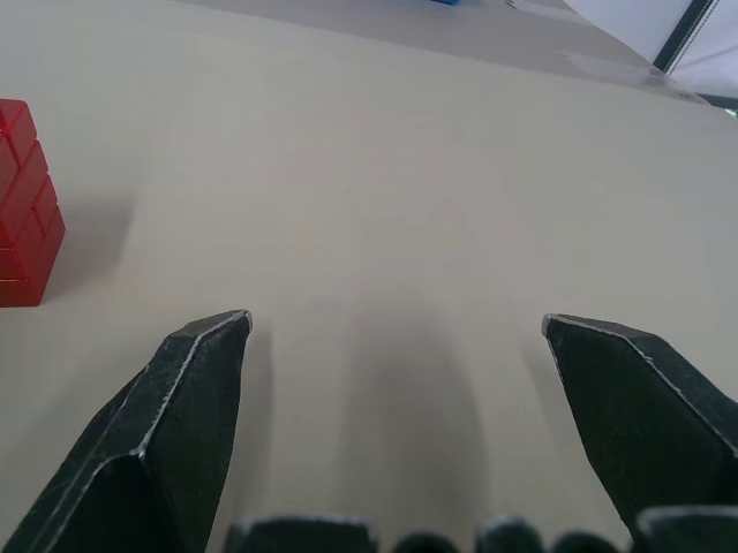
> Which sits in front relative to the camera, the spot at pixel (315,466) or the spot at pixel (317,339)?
the spot at pixel (315,466)
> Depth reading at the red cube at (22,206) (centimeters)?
10.9 centimeters
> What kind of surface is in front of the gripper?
A smooth, pale, plain surface
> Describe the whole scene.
Two dark gripper jaws reach in from the bottom of the view, held apart over a smooth, pale surface. A red object that looks built from bricks stands at the left edge, partly out of view. A small bit of something blue shows at the top edge, and there is a dark strip against a pale background in the top right corner.
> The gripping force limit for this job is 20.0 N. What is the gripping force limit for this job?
The gripping force limit is 20.0 N.
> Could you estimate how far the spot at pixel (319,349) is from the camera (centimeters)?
11.7 centimeters
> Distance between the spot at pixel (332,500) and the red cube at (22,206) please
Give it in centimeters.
10.0 centimeters
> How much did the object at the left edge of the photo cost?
The photo doesn't show its price, so I can't tell.
